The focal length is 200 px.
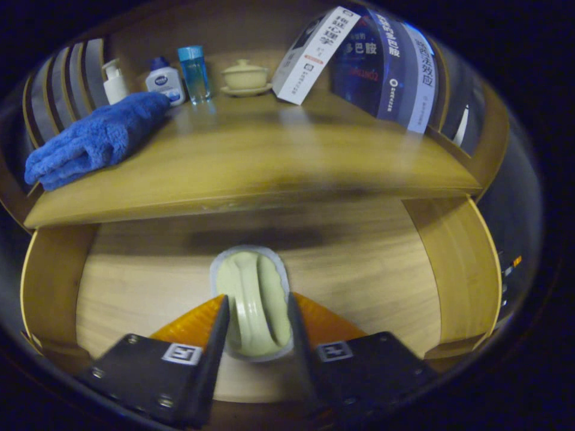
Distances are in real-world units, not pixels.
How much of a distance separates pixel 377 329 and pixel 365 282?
0.211 feet

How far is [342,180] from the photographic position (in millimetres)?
114

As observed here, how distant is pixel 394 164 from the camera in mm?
134

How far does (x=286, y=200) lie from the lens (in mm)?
107

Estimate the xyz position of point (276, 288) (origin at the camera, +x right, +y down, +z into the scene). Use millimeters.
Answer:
(-8, 72, 158)

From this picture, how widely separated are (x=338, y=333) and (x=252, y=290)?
0.267 ft

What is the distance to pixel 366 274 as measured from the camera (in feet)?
0.651

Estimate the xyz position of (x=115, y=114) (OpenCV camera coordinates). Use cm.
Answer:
(-14.8, -11.0, 9.9)

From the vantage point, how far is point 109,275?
16.8 centimetres

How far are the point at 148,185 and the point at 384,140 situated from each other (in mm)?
209

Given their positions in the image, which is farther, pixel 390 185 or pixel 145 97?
pixel 145 97

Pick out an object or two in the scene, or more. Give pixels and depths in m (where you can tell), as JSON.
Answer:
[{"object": "worktop", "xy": [255, 161], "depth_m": 0.122}, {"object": "folded blue towel", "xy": [96, 140]}, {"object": "pale green lidded container", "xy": [253, 299], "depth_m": 0.137}, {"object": "open wooden drawer", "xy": [51, 287]}]

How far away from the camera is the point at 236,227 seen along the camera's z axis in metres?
0.232

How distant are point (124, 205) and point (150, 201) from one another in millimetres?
22

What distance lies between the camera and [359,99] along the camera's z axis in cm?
24.0

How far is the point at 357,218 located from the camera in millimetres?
250

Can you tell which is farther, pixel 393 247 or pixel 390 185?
pixel 393 247
